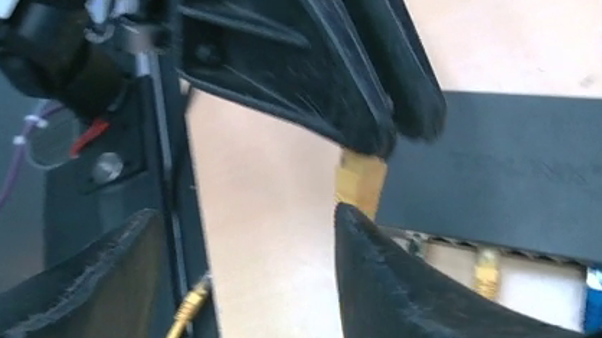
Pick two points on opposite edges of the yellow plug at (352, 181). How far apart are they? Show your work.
Real span ~ 1.3 cm
Endpoints: (336, 177), (381, 189)
Span in the image = sqrt((381 - 336)**2 + (189 - 177)**2) = 47 px
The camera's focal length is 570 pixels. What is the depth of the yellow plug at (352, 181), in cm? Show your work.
Distance = focal length * real span / span in the image = 570 * 1.3 / 47 = 15.8 cm
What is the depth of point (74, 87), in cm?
49.0
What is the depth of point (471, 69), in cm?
40.3
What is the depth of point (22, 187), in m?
0.557
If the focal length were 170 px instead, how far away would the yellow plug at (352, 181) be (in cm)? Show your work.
Distance = focal length * real span / span in the image = 170 * 1.3 / 47 = 4.7 cm
